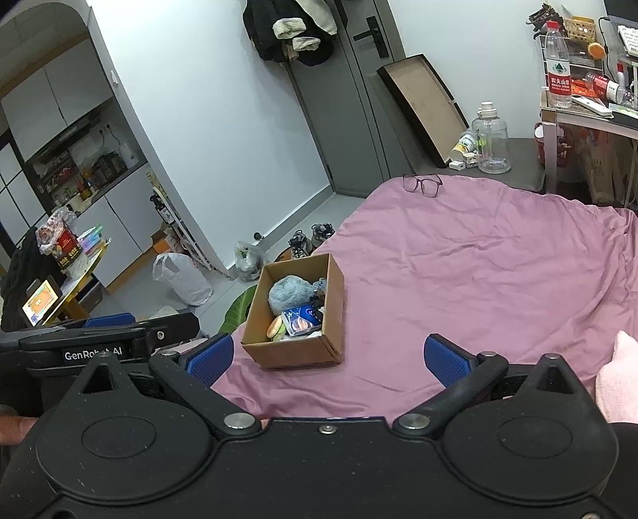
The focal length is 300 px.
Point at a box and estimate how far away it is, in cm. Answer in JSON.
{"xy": [324, 350], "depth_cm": 46.8}
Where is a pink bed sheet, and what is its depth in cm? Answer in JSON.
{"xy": [488, 265], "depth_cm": 52.7}
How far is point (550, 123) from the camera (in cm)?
50.6
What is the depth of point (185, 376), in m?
0.072
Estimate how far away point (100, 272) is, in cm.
201.1
